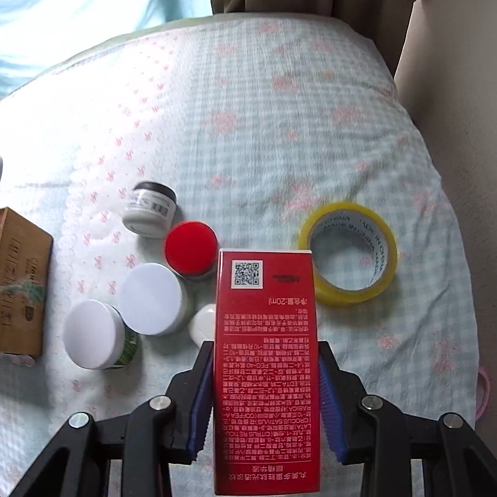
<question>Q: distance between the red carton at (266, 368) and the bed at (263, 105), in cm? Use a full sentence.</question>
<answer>In the real scene, the red carton at (266, 368) and the bed at (263, 105) are separated by 36.8 cm, point to point.</answer>
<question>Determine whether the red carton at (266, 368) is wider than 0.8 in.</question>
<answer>Yes</answer>
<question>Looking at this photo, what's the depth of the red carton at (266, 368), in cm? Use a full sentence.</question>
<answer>The red carton at (266, 368) sits 9.5 cm from the camera.</answer>
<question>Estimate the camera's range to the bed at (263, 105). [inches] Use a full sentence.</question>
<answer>From the lens, the bed at (263, 105) is about 13.3 in away.</answer>
